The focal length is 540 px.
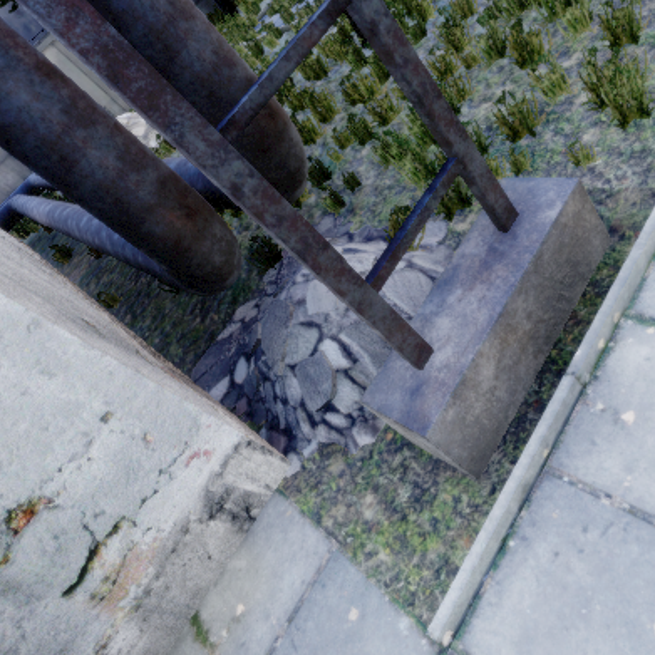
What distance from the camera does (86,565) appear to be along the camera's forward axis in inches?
138

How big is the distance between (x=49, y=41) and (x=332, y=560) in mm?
20143

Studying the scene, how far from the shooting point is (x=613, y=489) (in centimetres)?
251

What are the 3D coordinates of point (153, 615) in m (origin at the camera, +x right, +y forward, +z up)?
(-1.13, 3.81, -1.90)

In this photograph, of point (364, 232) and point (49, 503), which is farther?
point (364, 232)

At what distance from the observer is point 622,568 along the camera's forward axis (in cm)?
232

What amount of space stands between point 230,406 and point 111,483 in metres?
1.76

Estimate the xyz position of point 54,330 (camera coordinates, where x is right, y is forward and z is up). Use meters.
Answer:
(-1.46, 3.10, -0.01)

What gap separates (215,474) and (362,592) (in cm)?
128

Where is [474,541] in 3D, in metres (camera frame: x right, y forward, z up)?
(0.76, 2.71, -1.08)

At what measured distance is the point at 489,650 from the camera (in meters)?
2.53

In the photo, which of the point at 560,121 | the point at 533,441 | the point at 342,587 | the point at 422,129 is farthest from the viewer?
the point at 422,129

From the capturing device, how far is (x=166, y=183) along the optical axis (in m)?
3.68

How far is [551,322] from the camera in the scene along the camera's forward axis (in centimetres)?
310

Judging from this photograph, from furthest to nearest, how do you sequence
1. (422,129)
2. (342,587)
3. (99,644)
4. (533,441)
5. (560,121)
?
(422,129)
(560,121)
(99,644)
(342,587)
(533,441)

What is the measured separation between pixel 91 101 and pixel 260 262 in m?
2.91

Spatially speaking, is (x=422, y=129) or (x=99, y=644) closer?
(x=99, y=644)

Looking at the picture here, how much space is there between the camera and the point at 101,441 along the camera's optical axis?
3.37 metres

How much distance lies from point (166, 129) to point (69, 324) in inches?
80.6

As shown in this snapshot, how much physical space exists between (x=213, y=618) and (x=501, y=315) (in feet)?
9.25

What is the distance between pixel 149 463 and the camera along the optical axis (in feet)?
11.7

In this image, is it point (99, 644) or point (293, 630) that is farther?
point (99, 644)

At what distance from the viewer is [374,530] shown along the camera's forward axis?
131 inches
